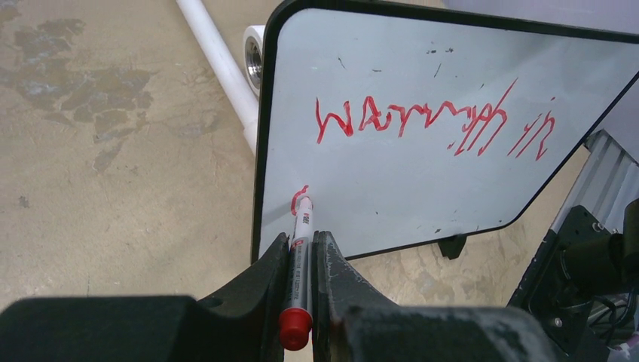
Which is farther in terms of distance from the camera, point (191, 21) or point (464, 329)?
point (191, 21)

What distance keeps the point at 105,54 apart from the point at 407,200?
12.78 inches

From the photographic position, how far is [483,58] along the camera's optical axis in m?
0.189

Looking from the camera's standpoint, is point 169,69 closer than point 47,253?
No

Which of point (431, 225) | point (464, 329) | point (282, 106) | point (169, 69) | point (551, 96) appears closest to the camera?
point (464, 329)

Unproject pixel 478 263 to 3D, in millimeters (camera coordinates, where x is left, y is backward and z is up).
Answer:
(-175, -367, -91)

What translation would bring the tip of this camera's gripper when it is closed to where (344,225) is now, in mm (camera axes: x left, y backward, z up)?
(-24, -109, -9)

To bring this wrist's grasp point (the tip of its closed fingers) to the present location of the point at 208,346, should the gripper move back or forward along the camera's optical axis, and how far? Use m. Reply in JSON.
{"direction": "back", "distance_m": 0.111}

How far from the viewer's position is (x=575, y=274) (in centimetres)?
37.6

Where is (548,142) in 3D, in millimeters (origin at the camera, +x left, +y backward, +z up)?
(-192, -275, 35)

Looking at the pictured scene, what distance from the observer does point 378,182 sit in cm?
23.5

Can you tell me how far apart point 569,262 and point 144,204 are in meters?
0.466

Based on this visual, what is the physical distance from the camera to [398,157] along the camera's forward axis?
225 mm

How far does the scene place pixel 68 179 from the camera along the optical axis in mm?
266

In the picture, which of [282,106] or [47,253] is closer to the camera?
[282,106]

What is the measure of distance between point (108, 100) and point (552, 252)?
52.4cm

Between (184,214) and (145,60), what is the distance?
173 millimetres

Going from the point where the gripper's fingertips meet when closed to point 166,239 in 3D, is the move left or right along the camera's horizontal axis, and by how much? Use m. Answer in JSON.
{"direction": "left", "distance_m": 0.126}

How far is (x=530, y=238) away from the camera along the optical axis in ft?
1.338

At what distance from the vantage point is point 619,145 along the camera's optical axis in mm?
548

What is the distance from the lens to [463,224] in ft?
1.068

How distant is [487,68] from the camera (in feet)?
0.642

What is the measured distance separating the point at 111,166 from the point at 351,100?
0.228 metres

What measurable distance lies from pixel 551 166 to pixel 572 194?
0.224 meters

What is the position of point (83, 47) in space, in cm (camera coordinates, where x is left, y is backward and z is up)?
(23.8, -31.5, 13.4)

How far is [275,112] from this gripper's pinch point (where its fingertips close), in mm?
65

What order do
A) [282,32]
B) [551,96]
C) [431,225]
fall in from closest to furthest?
[282,32] → [551,96] → [431,225]
